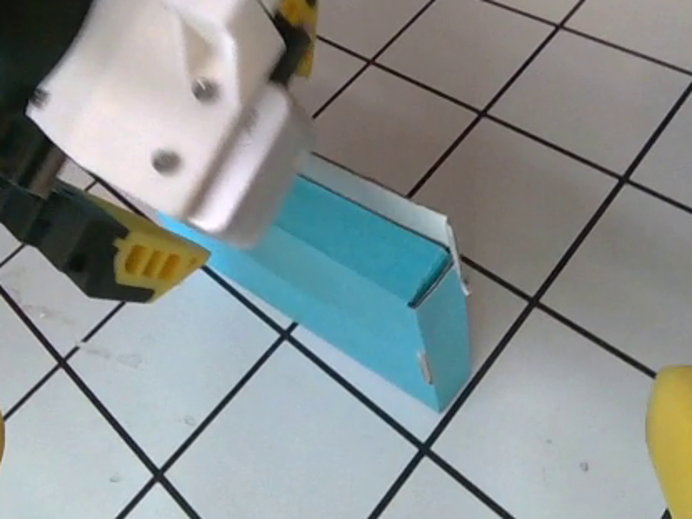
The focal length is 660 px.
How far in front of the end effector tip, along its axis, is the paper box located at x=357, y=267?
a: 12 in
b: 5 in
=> b
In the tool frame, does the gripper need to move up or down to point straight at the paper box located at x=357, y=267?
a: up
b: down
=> b
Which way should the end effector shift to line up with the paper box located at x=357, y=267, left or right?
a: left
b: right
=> b
